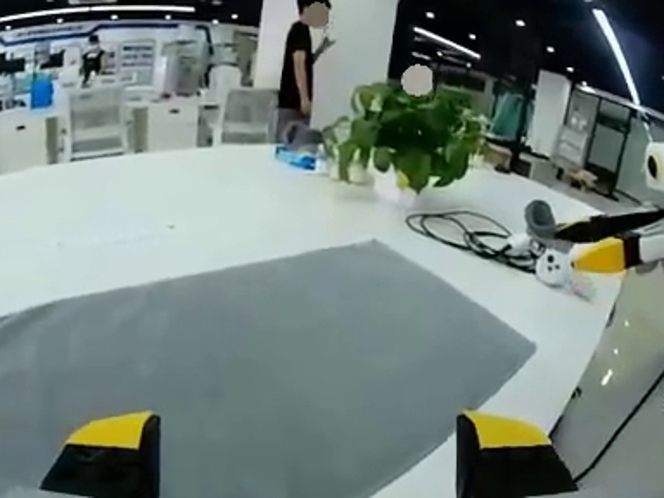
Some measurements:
As for the towel located at <217, 377> and point <76, 97>, the farther away is point <76, 97>.
In this image, the depth of the desk located at <95, 222> is roughly 0.56 m.
In terms of distance to the camera, between point <248, 481> and point <94, 97> the larger belongs to point <94, 97>.
